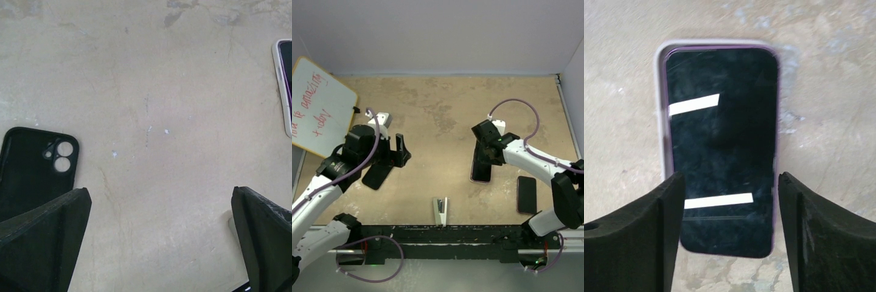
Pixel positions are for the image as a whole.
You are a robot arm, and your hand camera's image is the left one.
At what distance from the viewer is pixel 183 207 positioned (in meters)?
0.330

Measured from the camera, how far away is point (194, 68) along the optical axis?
1.142 feet

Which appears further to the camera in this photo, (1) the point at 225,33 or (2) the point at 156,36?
(1) the point at 225,33

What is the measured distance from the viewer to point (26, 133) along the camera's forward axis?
29.7 cm

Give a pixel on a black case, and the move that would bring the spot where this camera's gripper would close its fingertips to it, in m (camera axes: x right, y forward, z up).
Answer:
(31,176), offset (-0.130, 0.147, -0.007)

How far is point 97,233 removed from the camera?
30.6 cm

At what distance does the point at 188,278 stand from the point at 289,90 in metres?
0.299

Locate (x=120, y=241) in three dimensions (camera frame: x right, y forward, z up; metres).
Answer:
(-0.029, 0.310, -0.112)

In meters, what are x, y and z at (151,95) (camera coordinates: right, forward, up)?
(0.008, 0.333, 0.064)

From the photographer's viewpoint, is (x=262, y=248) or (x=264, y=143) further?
(x=264, y=143)

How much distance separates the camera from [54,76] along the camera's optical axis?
311mm

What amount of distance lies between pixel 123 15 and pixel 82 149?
0.174 m

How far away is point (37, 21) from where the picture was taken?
31.2 centimetres

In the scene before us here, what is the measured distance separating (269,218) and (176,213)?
0.238 metres

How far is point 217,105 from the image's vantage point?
351 mm

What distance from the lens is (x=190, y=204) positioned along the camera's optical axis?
1.088 ft

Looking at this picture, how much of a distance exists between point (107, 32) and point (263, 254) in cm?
30.6

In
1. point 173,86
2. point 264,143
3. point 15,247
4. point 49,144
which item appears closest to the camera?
point 15,247
